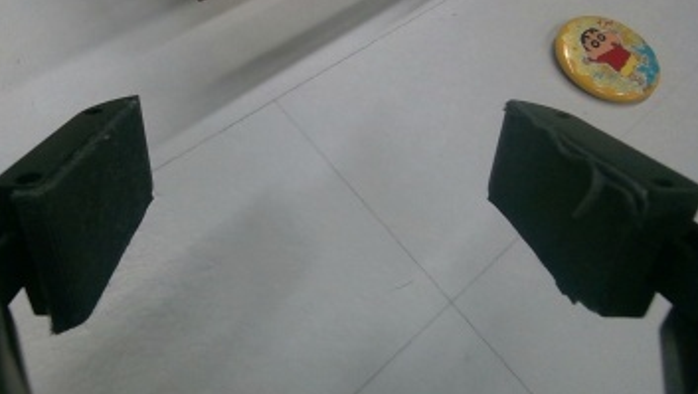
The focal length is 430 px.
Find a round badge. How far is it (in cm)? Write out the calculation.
Position in the image: (606, 56)
Opposite edges: (561, 28), (653, 90)
Size in the image = √((653 − 561)² + (90 − 28)²) = 111 px
Real size ≈ 4.3 cm
Distance = focal length × real size ÷ size in the image = 430 × 4.3 ÷ 111 = 16.7 cm
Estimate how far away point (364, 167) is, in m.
0.152
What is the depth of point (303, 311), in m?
0.127
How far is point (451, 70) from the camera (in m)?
0.175
